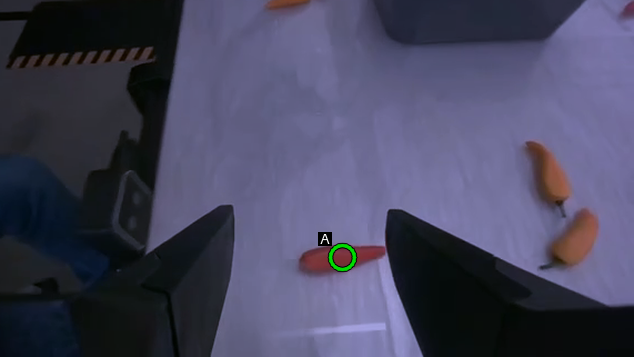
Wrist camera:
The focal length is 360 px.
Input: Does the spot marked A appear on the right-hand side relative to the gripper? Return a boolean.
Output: True
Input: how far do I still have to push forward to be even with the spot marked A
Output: 0.103 m.
